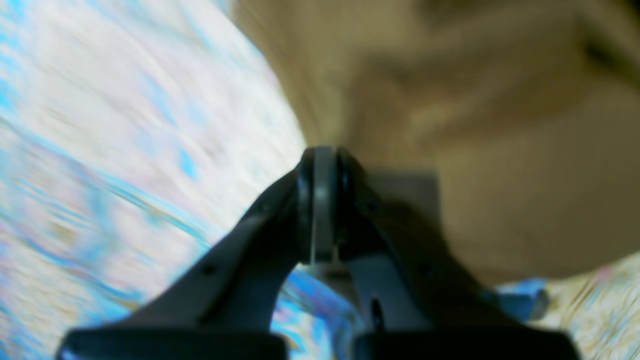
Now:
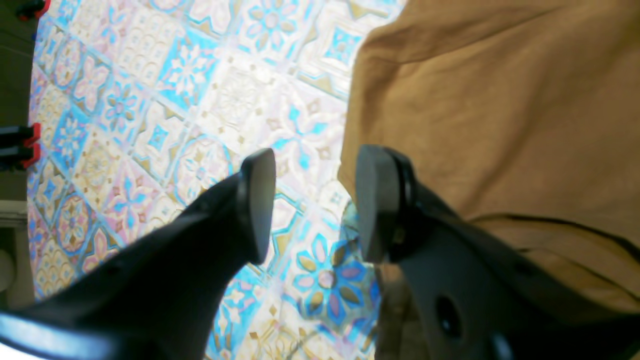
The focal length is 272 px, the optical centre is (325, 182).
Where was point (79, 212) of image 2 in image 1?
out of view
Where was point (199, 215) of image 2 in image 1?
on the gripper
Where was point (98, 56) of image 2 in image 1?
out of view
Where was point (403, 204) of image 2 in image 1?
on the gripper
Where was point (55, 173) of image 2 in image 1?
out of view
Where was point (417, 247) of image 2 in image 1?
on the gripper
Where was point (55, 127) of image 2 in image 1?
out of view
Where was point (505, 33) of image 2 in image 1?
out of view
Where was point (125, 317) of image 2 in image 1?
on the gripper
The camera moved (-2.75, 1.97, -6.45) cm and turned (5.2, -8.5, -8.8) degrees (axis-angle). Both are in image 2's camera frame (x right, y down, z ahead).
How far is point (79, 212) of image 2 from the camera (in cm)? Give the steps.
Match in image 1: out of view, so can't triangulate
Depth ≈ 38.8 cm
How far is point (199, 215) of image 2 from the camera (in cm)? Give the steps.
Match in image 1: it moves with the camera, so can't triangulate
Depth ≈ 7.7 cm
